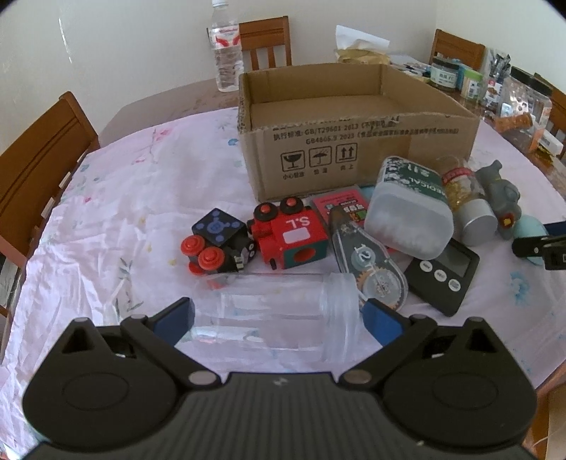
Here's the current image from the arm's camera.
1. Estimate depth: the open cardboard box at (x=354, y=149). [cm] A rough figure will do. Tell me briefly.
About 22 cm.
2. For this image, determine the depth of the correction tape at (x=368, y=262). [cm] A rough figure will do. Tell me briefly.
It's roughly 17 cm from the lens.
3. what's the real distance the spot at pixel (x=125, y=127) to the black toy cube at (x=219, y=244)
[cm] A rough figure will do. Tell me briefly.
It's about 46 cm.
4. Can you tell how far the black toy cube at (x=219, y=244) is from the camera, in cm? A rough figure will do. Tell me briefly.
Estimated at 19 cm.
